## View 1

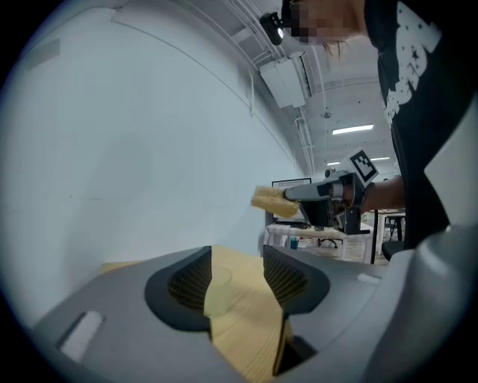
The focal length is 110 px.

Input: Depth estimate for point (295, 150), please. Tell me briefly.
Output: Close to 355.7 centimetres.
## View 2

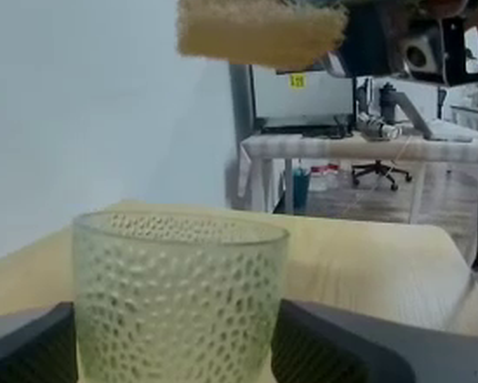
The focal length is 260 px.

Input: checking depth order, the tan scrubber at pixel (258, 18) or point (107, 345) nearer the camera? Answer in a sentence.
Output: That's point (107, 345).
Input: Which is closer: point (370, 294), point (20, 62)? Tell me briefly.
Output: point (370, 294)
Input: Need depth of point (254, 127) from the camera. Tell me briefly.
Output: 114.9 centimetres or so.
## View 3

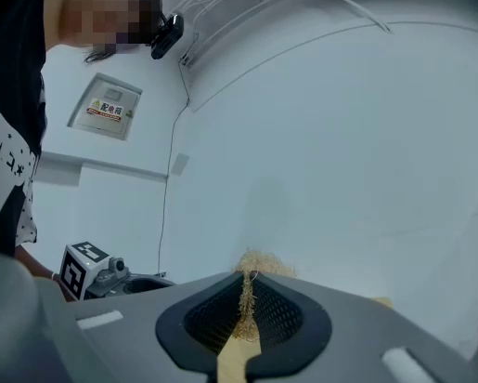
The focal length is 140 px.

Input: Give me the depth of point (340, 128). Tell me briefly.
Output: 48.9 centimetres.
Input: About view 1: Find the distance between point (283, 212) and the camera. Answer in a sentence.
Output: The depth is 19.3 centimetres.
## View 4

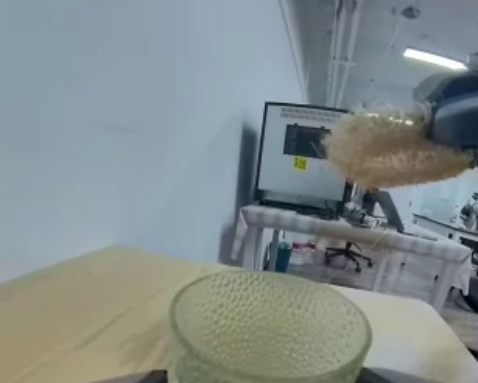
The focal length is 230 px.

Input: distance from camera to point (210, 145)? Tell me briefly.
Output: Around 87.4 centimetres.
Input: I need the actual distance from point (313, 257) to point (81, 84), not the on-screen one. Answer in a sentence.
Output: I'd say 273.9 centimetres.
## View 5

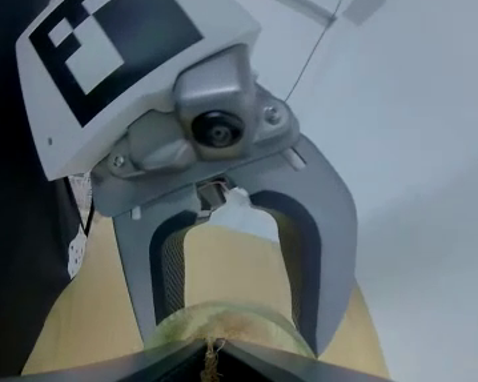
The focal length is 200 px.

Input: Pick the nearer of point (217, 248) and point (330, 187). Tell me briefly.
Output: Point (330, 187), it seems.
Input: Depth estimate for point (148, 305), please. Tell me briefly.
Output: Somewhere near 10.1 centimetres.
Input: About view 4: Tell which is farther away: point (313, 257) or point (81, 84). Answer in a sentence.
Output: Point (313, 257) is farther.
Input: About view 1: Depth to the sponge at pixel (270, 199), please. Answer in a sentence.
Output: It's 19.8 centimetres away.
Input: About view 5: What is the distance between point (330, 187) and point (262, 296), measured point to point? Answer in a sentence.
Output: The distance is about 29.4 centimetres.
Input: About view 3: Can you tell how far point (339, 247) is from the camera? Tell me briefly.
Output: Roughly 43.4 centimetres from the viewpoint.
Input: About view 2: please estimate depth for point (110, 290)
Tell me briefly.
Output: Around 6.0 centimetres.
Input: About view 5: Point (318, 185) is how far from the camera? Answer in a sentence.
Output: I'd say 10.7 centimetres.
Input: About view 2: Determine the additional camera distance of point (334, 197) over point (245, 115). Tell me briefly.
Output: Something like 101.7 centimetres.
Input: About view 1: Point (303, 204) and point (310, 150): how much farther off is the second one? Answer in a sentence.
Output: Point (310, 150) is farther by 296.0 centimetres.
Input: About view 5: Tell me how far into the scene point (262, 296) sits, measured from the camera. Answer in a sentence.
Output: The depth is 33.0 centimetres.
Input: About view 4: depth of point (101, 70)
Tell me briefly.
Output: Around 42.3 centimetres.
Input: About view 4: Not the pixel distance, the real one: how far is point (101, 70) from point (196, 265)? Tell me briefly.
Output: Best guess: 41.5 centimetres.
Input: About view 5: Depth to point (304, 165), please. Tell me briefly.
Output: About 10.8 centimetres from the camera.
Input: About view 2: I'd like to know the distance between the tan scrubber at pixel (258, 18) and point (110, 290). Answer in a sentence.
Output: I get 13.1 centimetres.
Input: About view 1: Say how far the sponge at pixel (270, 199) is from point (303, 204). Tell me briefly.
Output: Estimated: 7.8 centimetres.
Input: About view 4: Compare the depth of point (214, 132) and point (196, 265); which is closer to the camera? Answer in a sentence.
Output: That's point (196, 265).
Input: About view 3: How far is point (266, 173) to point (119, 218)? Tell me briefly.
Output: 105.2 centimetres or so.
